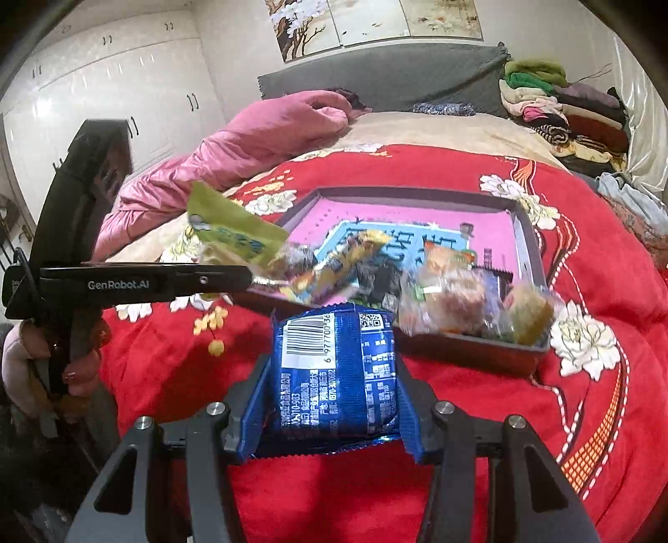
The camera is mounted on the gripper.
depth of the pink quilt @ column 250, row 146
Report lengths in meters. 0.691 meters or so.
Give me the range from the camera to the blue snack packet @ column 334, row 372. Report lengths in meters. Around 0.094 meters.
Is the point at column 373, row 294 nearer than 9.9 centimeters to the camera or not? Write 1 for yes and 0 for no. 0
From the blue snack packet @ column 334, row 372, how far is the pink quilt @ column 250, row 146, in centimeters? That's roughly 81.5 centimeters.
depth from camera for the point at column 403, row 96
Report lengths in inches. About 57.3 inches from the camera.
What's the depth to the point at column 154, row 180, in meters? The point at column 154, row 180 sits about 0.610 meters away.
